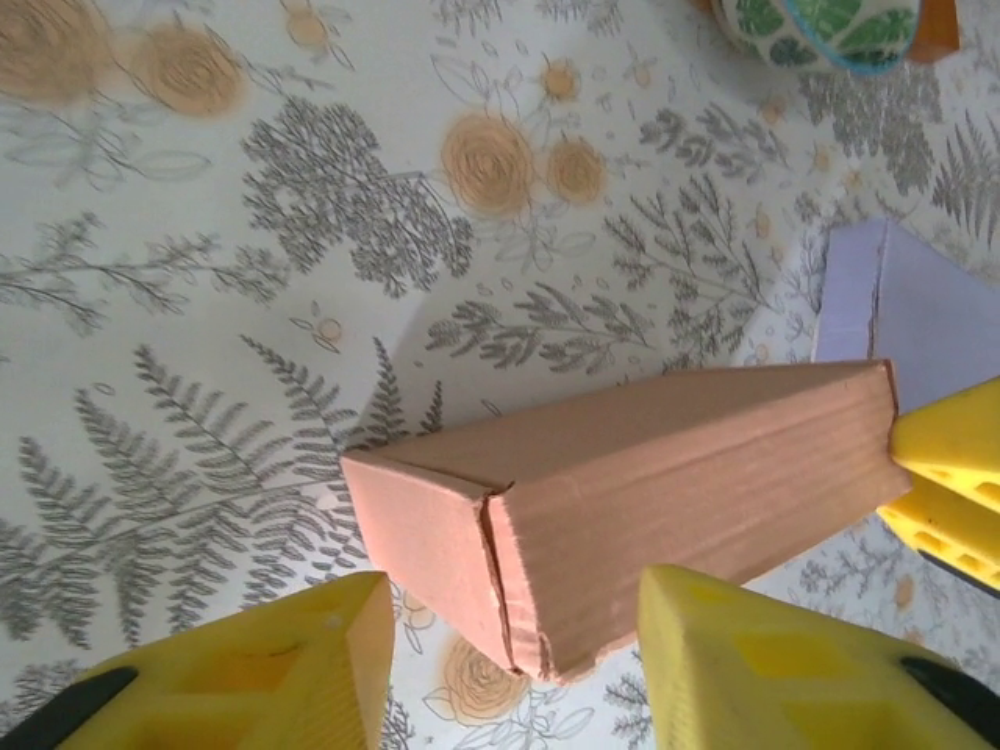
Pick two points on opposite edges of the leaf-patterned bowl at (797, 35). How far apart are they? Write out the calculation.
Physical span ≈ 9.0 cm
Opposite edges: (730, 36), (913, 36)
Span in pixels = 913 - 730 = 183 px
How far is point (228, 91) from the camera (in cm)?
19.4
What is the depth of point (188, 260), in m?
0.19
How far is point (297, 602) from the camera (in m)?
0.08
